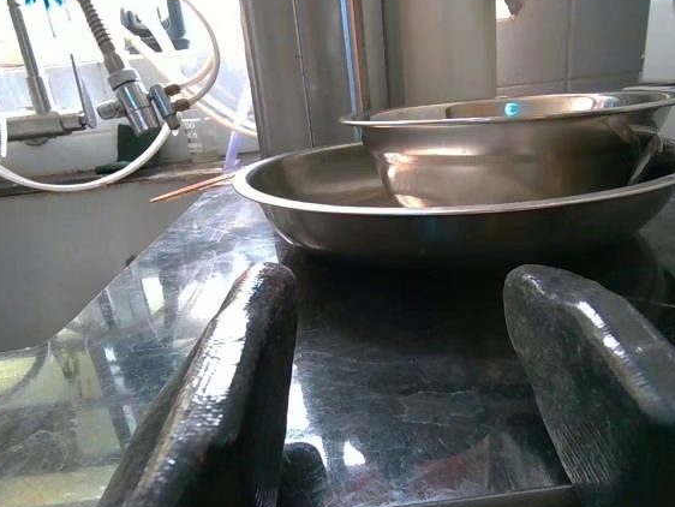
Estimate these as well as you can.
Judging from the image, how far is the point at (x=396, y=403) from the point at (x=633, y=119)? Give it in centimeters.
13.5 centimeters
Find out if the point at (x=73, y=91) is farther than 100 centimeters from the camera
No
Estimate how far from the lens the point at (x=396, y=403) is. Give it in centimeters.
10.7 centimeters
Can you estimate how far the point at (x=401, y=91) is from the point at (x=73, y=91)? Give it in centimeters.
38.7 centimeters
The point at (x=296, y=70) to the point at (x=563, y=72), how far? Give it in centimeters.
41.6 centimeters
